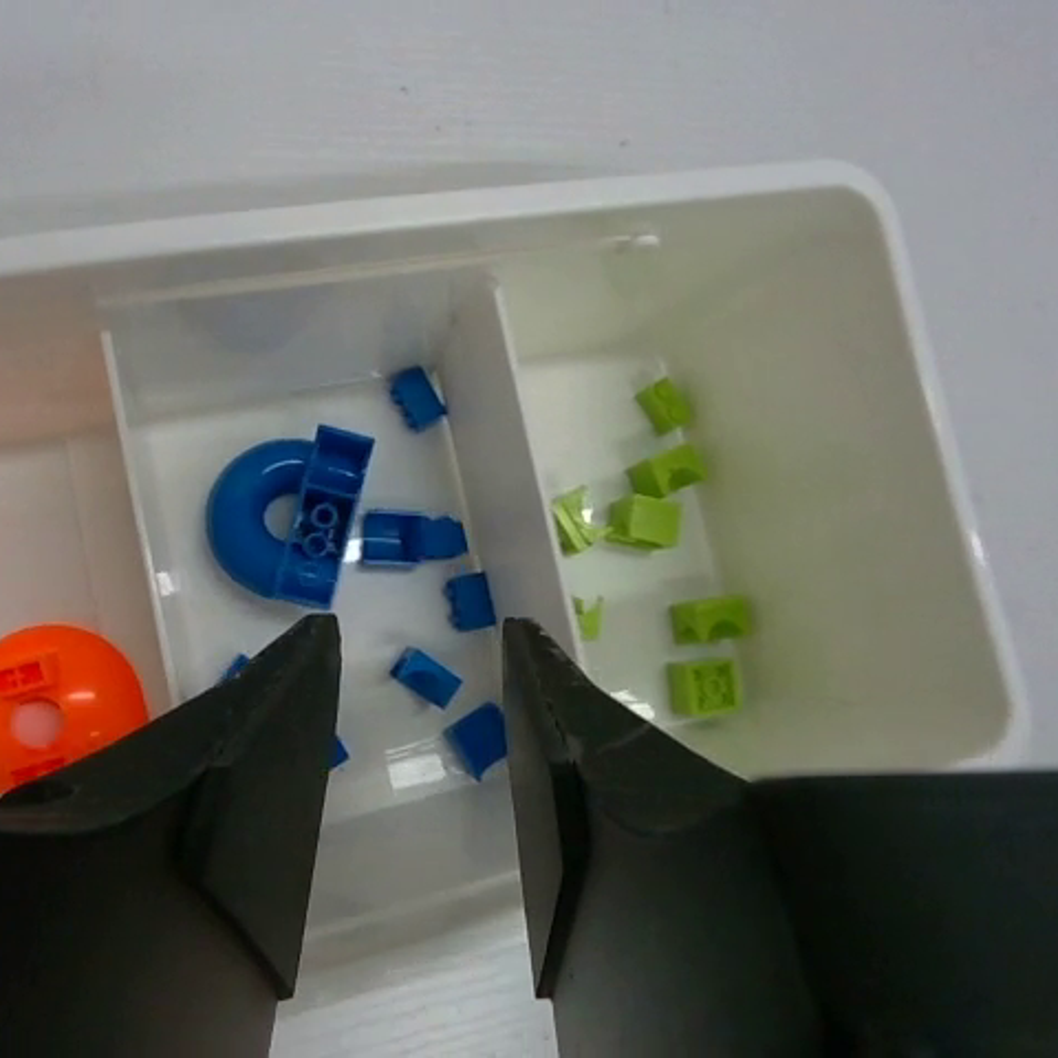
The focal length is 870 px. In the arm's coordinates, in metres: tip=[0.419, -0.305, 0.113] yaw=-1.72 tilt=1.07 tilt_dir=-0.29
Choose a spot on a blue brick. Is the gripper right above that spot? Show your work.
Blue brick: pixel (419, 671)
Going straight down, the gripper lands at: (365, 656)
Gap right in the image ≈ 0.015 m
Gap up in the image ≈ -0.004 m
Image right, in the arm's axes = (cos(yaw), sin(yaw)) = (cos(-1.72), sin(-1.72)) = (-0.149, -0.989)
Image up, in the arm's axes = (-sin(yaw), cos(yaw)) = (0.989, -0.149)
Move = gap right * image right + gap up * image up = 0.015 * (-0.149, -0.989) + (-0.004) * (0.989, -0.149) = (-0.006, -0.014) m
New position = tip + move = (0.419, -0.305) + (-0.006, -0.014) = (0.413, -0.319) m
Distance to move = sqrt((-0.006)^2 + (-0.014)^2) = 0.015 m
Lined up (within 0.02 m)? 0.015 < 0.02, so yes
